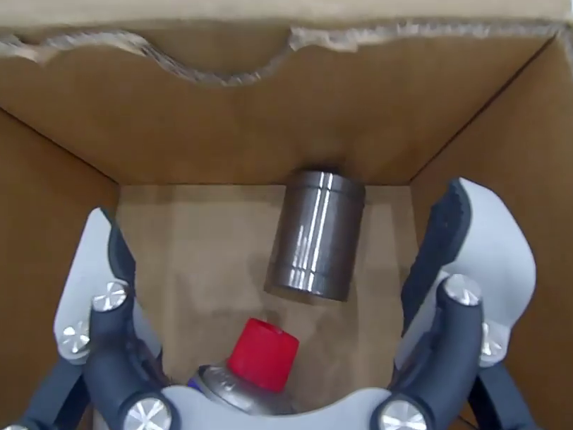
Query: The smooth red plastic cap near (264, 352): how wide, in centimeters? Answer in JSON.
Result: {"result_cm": 3.2}
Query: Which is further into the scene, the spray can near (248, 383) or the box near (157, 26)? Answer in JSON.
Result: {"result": "spray can"}
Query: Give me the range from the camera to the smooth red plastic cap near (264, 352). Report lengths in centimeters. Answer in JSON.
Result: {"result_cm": 17.6}
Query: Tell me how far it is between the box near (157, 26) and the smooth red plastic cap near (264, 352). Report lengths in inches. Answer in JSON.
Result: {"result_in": 6.2}
